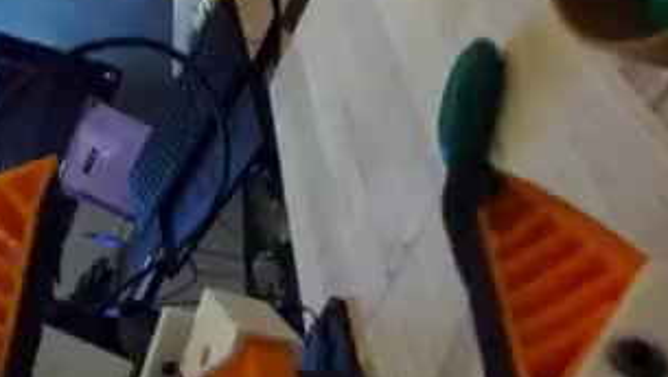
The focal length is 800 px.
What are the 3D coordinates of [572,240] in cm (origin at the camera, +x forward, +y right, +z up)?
(18.2, 5.1, -1.1)

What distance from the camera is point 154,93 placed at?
330.0cm

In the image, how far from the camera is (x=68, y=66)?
2.007 meters

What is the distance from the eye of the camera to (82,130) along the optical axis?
75.67 inches

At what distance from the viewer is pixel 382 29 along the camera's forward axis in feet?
2.417

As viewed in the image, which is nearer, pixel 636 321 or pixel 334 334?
pixel 636 321

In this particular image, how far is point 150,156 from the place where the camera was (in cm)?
138.3

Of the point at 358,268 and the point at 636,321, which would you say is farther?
the point at 358,268

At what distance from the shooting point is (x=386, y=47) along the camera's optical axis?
721 millimetres

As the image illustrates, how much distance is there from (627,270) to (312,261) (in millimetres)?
576

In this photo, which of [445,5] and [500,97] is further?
[445,5]

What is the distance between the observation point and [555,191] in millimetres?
455

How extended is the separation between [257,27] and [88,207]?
1039 millimetres

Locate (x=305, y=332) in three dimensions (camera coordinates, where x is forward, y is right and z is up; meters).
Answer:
(0.709, -0.026, -0.125)

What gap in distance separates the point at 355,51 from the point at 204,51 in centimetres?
49.4

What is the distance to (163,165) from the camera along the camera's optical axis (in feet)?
4.398

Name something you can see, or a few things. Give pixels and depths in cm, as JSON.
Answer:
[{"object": "dark-green vegetable", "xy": [474, 104], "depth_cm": 51.8}]

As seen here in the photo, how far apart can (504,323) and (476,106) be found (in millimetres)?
361
